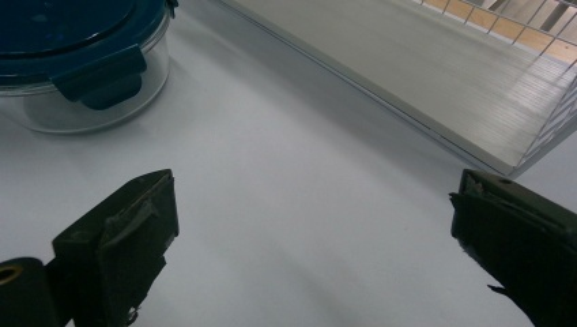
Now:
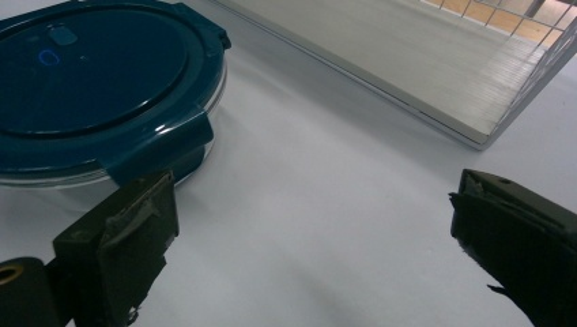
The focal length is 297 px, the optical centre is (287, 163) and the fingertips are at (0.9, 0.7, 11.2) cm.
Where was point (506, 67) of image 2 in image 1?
[534, 90]
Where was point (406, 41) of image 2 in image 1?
[428, 59]
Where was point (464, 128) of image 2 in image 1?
[487, 157]
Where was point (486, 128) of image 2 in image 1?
[513, 159]
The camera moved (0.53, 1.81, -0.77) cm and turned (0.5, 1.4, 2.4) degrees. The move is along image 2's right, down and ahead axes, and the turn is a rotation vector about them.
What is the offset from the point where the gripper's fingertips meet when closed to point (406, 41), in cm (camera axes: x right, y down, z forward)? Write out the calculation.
Same point in image 1: (428, 59)
Lens distortion: small
Corrected for the turn = (428, 59) rotated by (-0.5, -1.4, -2.4) degrees = (414, 57)
Parallax in y = 57 - 41 = 16 px
Pixels from centre = 57 - 163 = -106 px
Depth = (focal length * move down - pixels from centre * move ahead) / parallax = (297 * 1.81 - (-106) * (-0.77)) / 16 = (537.57 - 81.62) / 16 = 455.95 / 16 = 28.5 cm
Right of the camera = (x - centre x) * depth / focal length = (406 - 287) * 28.5 / 297 = 11.4 cm
Down from the camera = (y - centre y) * depth / focal length = (41 - 163) * 28.5 / 297 = -11.7 cm
Offset = (right, down, depth) - fingertips = (11.4, -11.7, 28.5) - (0.9, 0.7, 11.2) = (10.5, -12.4, 17.3) cm
Between the fingers? no
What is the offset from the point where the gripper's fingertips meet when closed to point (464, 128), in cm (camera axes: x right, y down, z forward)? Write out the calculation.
Same point in image 1: (487, 157)
Lens distortion: small
Corrected for the turn = (487, 157) rotated by (-0.5, -1.4, -2.4) degrees = (476, 152)
Parallax in y = 152 - 128 = 24 px
Pixels from centre = 152 - 163 = -11 px
Depth = (focal length * move down - pixels from centre * move ahead) / parallax = (297 * 1.81 - (-11) * (-0.77)) / 24 = (537.57 - 8.47) / 24 = 529.1 / 24 = 22.0 cm
Right of the camera = (x - centre x) * depth / focal length = (464 - 287) * 22.0 / 297 = 13.1 cm
Down from the camera = (y - centre y) * depth / focal length = (128 - 163) * 22.0 / 297 = -2.6 cm
Offset = (right, down, depth) - fingertips = (13.1, -2.6, 22.0) - (0.9, 0.7, 11.2) = (12.2, -3.3, 10.8) cm
Between the fingers? no
